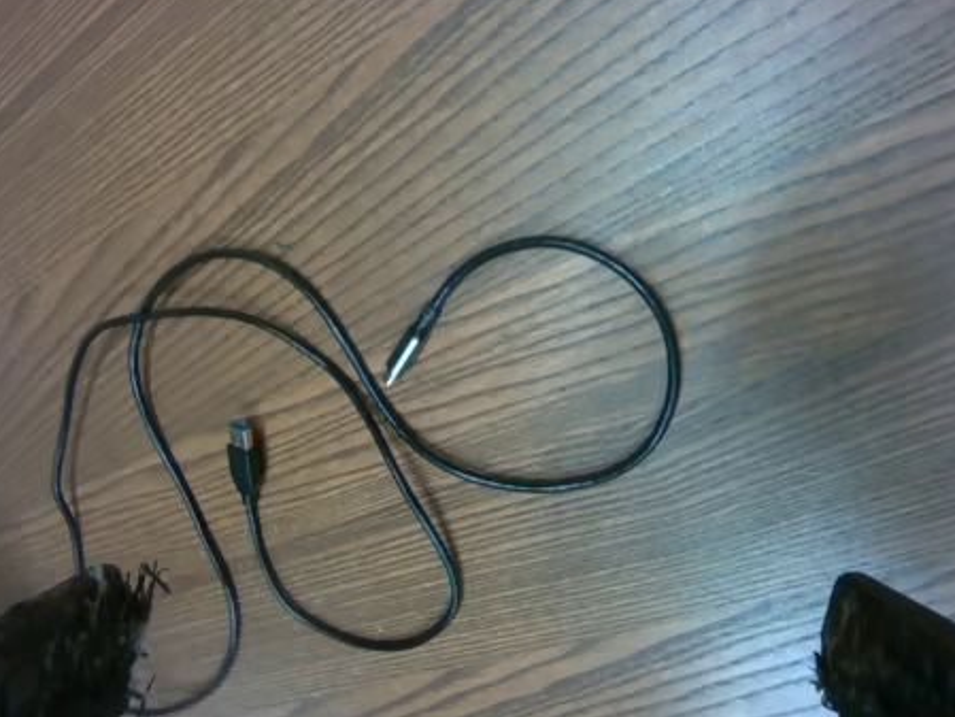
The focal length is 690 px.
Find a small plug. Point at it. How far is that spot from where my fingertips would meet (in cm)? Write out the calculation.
Where the fingertips would meet: pixel (490, 605), depth ≈ 9.5 cm
Small plug: pixel (245, 449), depth ≈ 36.1 cm
Forward = object depth − fingertip depth = 36.1 − 9.5 = 26.6 cm
Right of the fingertips ≈ -12.9 cm
Down from the fingertips ≈ 1.6 cm
Total distance = √(forward² + right² + down²) = √(26.6² + (-12.9)² + 1.6²) = 29.6 cm
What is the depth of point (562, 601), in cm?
32.0
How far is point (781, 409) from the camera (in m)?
0.27
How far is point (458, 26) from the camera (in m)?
0.28
